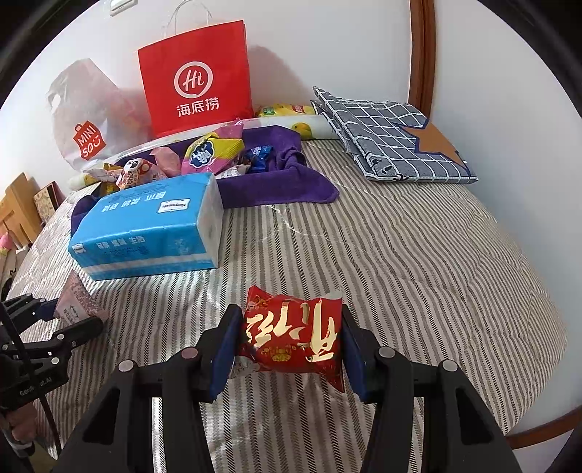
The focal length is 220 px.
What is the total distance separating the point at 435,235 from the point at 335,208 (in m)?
0.122

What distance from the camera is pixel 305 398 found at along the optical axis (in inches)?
4.58

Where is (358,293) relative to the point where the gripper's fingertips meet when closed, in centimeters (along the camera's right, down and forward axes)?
(5.5, -0.5, 3.8)

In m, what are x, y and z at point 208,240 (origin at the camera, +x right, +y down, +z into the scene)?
(-0.062, -0.010, 0.170)

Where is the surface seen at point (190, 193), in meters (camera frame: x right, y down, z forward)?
(-0.081, -0.049, 0.169)

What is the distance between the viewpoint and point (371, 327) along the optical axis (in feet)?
0.483

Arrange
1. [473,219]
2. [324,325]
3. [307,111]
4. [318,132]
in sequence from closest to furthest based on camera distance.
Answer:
[324,325] → [473,219] → [318,132] → [307,111]

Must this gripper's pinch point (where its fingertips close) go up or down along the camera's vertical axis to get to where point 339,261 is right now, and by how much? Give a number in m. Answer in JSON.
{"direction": "up", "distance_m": 0.029}

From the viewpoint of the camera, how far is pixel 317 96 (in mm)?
373

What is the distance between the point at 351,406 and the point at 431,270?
0.141m

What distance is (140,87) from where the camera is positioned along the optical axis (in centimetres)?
36.7

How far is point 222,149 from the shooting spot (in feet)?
0.815

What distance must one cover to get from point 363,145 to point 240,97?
10.49 inches

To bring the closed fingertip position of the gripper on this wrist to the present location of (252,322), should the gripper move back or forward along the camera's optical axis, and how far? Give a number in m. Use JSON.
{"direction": "back", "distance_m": 0.031}

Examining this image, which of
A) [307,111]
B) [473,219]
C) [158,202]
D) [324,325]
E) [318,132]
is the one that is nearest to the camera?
[324,325]

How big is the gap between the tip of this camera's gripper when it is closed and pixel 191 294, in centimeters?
8.9

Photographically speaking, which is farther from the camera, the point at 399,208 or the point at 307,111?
the point at 307,111

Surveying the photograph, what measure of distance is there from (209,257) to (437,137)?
1.592 ft

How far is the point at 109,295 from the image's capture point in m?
0.164

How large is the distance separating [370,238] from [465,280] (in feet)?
0.362

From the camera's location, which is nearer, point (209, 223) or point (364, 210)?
point (209, 223)

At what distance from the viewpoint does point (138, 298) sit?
0.165 m

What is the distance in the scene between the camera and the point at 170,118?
0.370 meters

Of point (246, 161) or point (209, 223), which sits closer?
point (209, 223)

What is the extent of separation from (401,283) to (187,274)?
186 millimetres

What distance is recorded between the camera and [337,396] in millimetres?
116

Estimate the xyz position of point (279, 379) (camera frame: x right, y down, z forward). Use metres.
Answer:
(-0.005, 0.080, 0.125)
